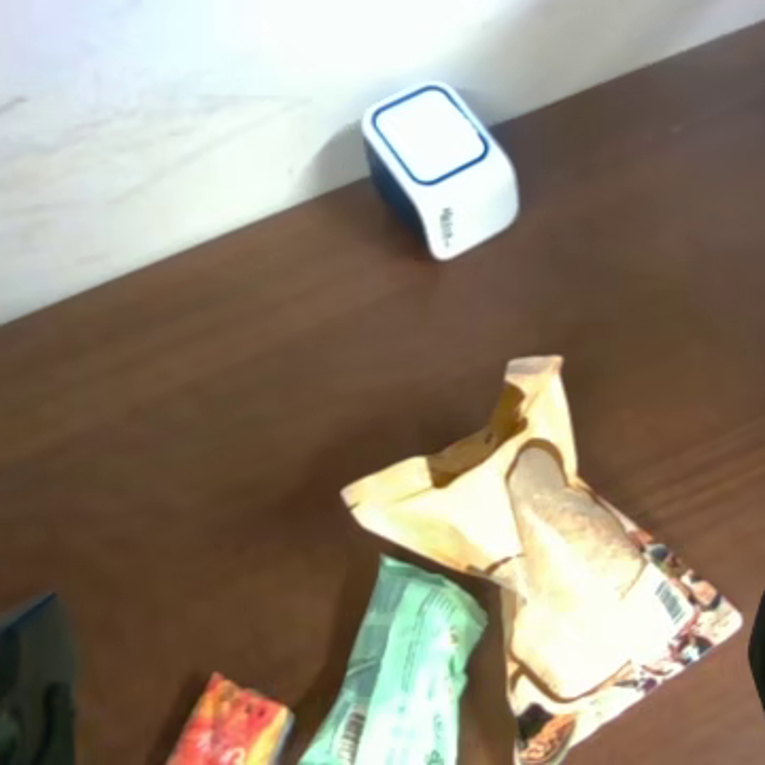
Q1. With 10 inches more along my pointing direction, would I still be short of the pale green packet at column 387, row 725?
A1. no

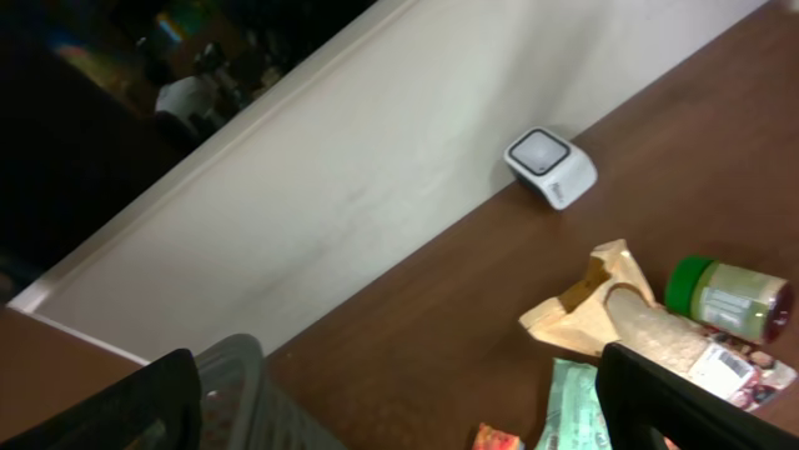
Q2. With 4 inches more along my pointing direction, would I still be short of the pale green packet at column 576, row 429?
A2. yes

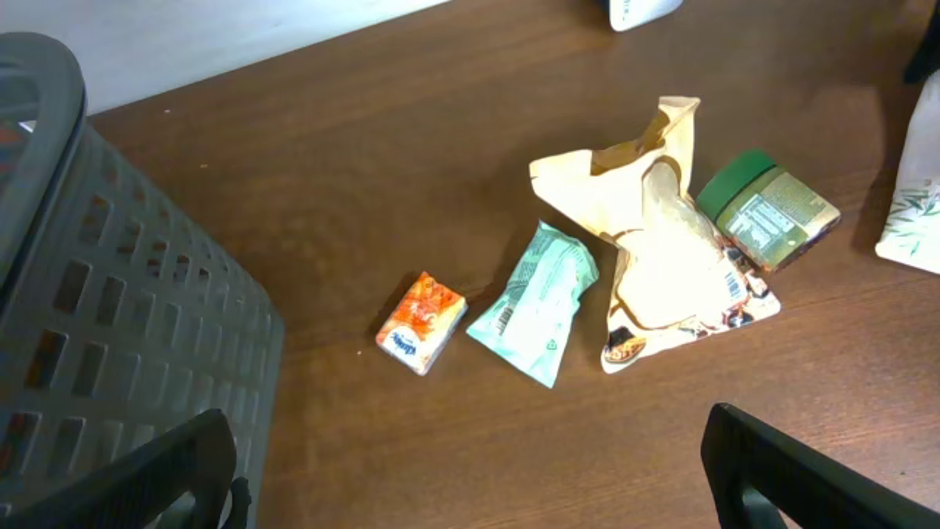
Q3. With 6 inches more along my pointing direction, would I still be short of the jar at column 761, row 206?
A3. yes

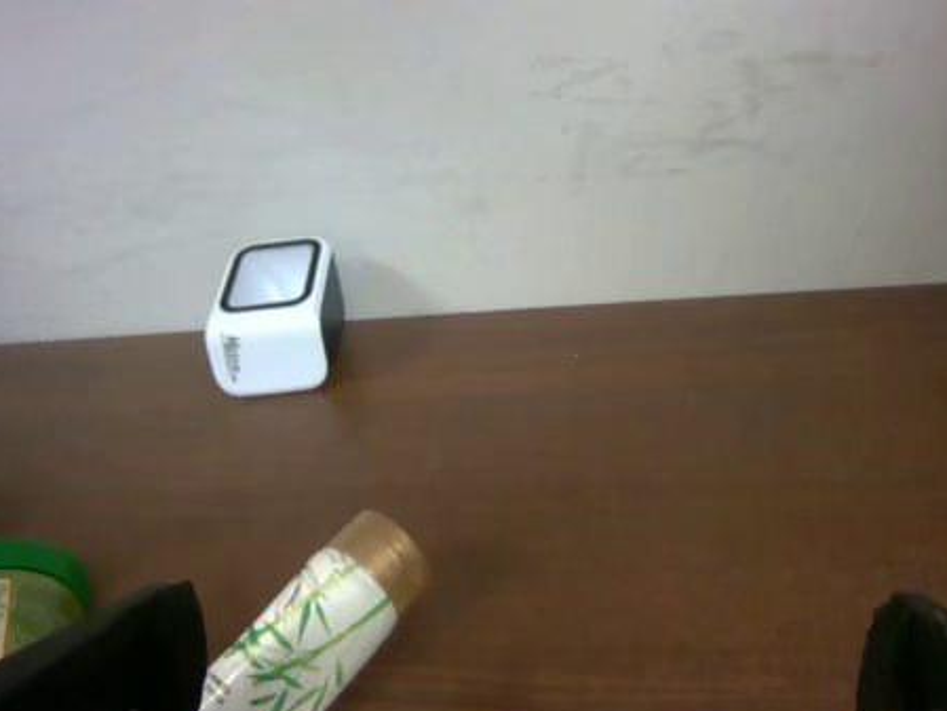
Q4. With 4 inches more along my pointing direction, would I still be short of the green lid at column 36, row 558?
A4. yes

